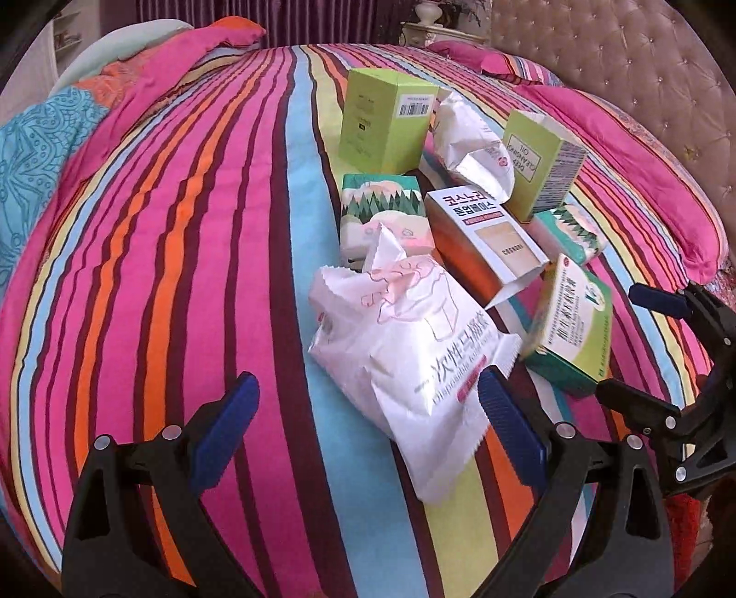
Find a striped bedspread. Give the pixel, then the depth in cm. Answer: [183, 229], 17.4cm
Is the crumpled white wrapper at [414, 349] less than 6cm out from the lens? Answer yes or no. Answer: no
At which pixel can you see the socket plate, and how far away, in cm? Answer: no socket plate visible
Tell me which of the point at [555, 113] and the point at [215, 310] sits nearer to the lens. Answer: the point at [215, 310]
